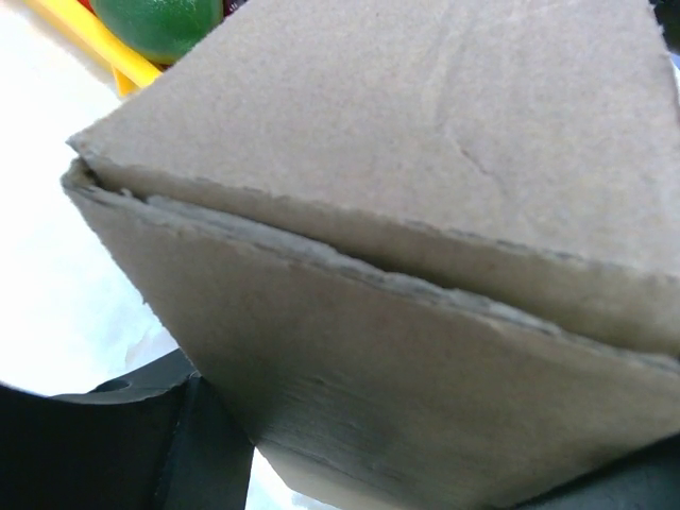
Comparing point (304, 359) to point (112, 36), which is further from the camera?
point (112, 36)

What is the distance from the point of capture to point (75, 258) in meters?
0.251

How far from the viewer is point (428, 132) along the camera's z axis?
0.158 feet

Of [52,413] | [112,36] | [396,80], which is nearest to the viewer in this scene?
[52,413]

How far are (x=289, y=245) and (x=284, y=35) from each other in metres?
0.035

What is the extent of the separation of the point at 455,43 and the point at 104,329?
0.845 ft

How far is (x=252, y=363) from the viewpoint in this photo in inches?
2.72

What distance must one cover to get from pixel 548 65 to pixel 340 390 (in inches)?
2.13

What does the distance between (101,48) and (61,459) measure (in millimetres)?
265

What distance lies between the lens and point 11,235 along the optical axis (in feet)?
0.796

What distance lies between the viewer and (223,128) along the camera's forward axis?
0.051 meters

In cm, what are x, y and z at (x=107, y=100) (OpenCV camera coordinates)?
(-16.2, -10.6, 28.1)

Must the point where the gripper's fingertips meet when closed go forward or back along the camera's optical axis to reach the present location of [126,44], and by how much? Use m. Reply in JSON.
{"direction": "forward", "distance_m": 0.073}

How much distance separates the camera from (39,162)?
258 mm

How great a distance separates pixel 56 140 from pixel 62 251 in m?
0.074

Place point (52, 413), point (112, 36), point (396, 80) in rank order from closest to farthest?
point (52, 413) → point (396, 80) → point (112, 36)

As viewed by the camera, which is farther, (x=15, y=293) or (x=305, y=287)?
(x=15, y=293)

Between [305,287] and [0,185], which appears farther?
[0,185]

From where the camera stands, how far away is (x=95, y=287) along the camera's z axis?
250mm

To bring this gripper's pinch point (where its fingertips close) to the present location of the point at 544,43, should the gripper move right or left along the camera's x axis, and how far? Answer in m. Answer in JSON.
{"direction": "right", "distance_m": 0.027}

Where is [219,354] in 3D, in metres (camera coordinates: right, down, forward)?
(-0.022, 0.017, 0.072)

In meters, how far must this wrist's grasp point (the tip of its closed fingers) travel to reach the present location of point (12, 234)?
0.221

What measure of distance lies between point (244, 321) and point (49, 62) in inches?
12.39

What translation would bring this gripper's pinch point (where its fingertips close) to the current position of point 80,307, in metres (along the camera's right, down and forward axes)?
(-0.159, 0.012, 0.096)

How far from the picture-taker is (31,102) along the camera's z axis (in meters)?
0.265

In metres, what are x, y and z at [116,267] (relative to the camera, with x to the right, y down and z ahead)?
(-0.143, 0.007, 0.257)

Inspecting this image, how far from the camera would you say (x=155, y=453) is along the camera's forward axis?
3.1 cm
